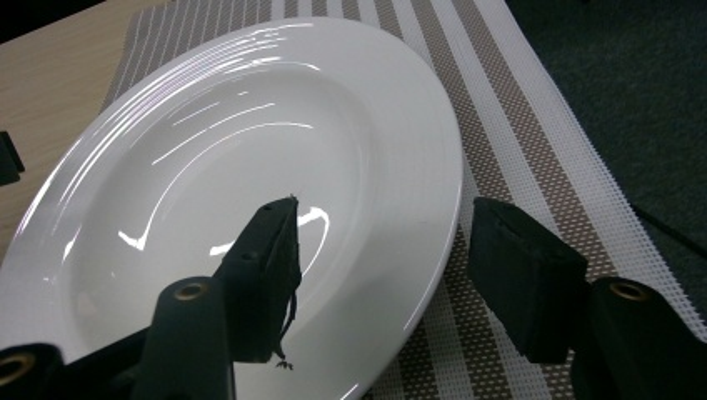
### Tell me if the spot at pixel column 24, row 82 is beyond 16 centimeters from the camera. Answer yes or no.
yes

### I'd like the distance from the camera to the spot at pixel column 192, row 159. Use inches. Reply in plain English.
Along the camera's viewing axis, the spot at pixel column 192, row 159 is 8.3 inches out.

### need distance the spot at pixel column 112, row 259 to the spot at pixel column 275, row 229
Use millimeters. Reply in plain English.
The real-world distance between the spot at pixel column 112, row 259 and the spot at pixel column 275, row 229 is approximately 146 millimeters.

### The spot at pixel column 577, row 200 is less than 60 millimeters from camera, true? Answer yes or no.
no

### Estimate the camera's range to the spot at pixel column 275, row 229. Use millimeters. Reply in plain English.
From the lens, the spot at pixel column 275, row 229 is about 78 millimeters away.

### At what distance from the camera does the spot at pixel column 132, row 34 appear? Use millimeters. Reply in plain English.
Measured from the camera, the spot at pixel column 132, row 34 is 345 millimeters away.

